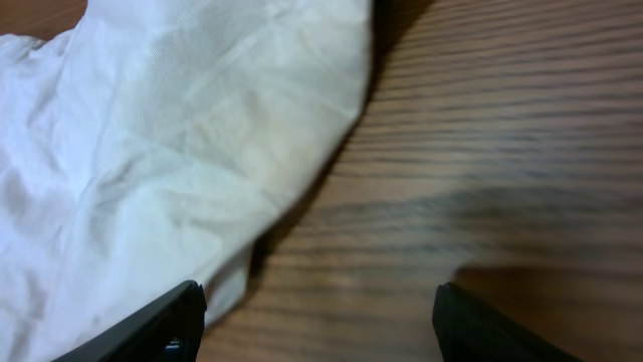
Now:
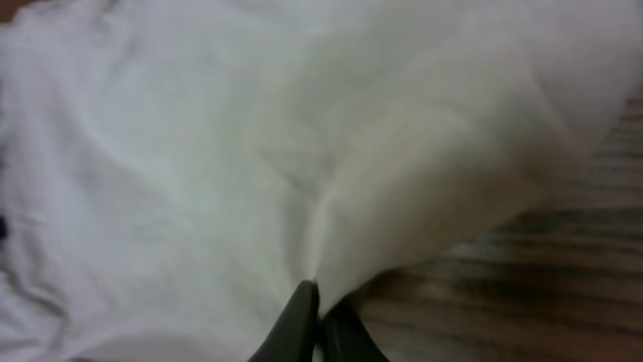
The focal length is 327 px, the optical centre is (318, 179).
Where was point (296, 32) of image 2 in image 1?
[211, 63]
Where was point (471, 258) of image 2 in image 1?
[353, 244]
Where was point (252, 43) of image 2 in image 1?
[175, 74]
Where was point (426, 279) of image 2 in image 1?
[320, 266]
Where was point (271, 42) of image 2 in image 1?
[190, 72]
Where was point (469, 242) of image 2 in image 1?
[352, 231]
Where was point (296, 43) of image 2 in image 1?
[211, 72]
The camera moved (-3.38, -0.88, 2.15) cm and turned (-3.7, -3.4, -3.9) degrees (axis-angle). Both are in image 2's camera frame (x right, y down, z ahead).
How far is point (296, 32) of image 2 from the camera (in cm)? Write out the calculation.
Match in image 1: (211, 63)
Lens distortion: small
Corrected for the turn = (211, 63) rotated by (3.7, 3.4, 3.9) degrees = (238, 34)
Disparity in x = 238 − 296 = -58 px
Pixels from centre = 238 − 318 = -80 px
Depth = (focal length × move right − pixels from centre × move ahead) / disparity = (327 × (-3.38) − (-80) × 2.15) / (-58) = (-1105.26 − (-172)) / (-58) = -933.26 / (-58) = 16.1 cm
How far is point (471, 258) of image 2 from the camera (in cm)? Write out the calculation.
Match in image 1: (353, 244)
Lens distortion: small
Corrected for the turn = (353, 244) rotated by (3.7, 3.4, 3.9) degrees = (368, 226)
Disparity in x = 368 − 471 = -103 px
Pixels from centre = 368 − 318 = 50 px
Depth = (focal length × move right − pixels from centre × move ahead) / disparity = (327 × (-3.38) − 50 × 2.15) / (-103) = (-1105.26 − 107.5) / (-103) = -1212.76 / (-103) = 11.8 cm
